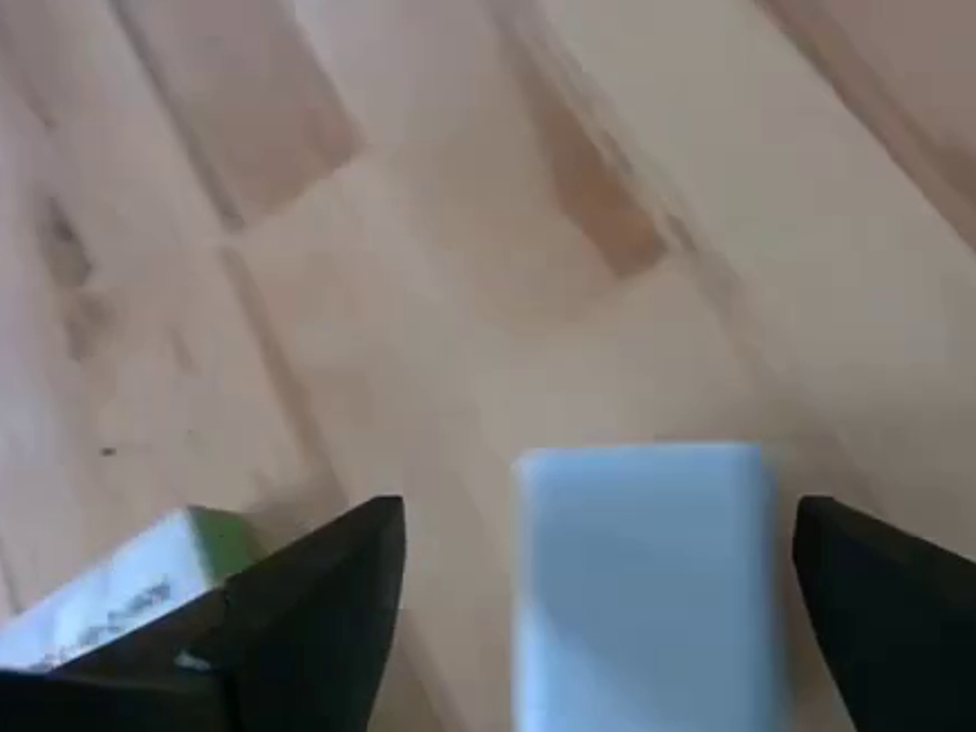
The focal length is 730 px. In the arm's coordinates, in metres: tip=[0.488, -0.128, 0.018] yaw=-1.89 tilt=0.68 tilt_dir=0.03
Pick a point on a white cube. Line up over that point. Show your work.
White cube: at (641, 594)
Going straight down, the gripper lands at: (617, 535)
Gap right in the image ≈ 0.004 m
Gap up in the image ≈ -0.009 m
Image right, in the arm's axes = (cos(yaw), sin(yaw)) = (cos(-1.89), sin(-1.89)) = (-0.314, -0.949)
Image up, in the arm's axes = (-sin(yaw), cos(yaw)) = (0.949, -0.314)
Move = gap right · image right + gap up · image up = 0.004 · (-0.314, -0.949) + (-0.009) · (0.949, -0.314) = (-0.010, -0.001) m
Goal = tip + move = (0.488, -0.128) + (-0.010, -0.001) = (0.478, -0.129) m
Distance to move = √((-0.010)² + (-0.001)²) = 0.010 m
Lined up to begin with (within 0.02 m)? 0.010 < 0.02, so yes
